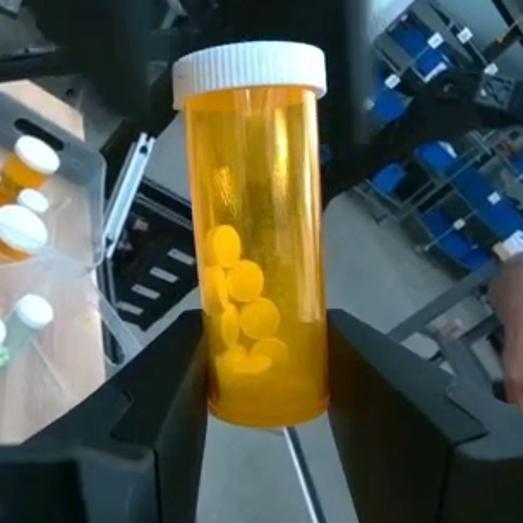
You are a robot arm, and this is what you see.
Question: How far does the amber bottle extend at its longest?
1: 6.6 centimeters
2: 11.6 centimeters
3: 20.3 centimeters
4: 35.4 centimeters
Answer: 1: 6.6 centimeters

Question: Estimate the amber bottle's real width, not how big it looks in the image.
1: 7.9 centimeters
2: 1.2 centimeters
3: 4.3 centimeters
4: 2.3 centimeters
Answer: 4: 2.3 centimeters

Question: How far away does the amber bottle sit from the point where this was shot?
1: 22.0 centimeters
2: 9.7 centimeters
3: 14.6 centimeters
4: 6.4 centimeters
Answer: 2: 9.7 centimeters

